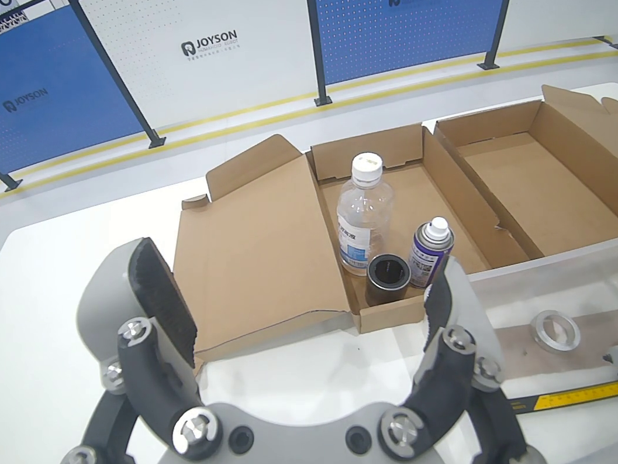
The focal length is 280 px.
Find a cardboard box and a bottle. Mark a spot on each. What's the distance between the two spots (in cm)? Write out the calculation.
Cardboard box: at (571, 171), depth ≈ 45.7 cm
Bottle: at (366, 198), depth ≈ 29.8 cm
Offset across the image ≈ 40.9 cm
Depth offset = 45.7 - 29.8 = 15.9 cm
Straight-line distance = √(offset across the image² + depth offset²) = √(40.9² + 15.9²) = 43.9 cm
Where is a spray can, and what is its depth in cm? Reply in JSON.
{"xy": [434, 237], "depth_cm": 30.4}
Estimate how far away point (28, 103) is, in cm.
201.2
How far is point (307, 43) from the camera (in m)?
2.03
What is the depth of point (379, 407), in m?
0.07
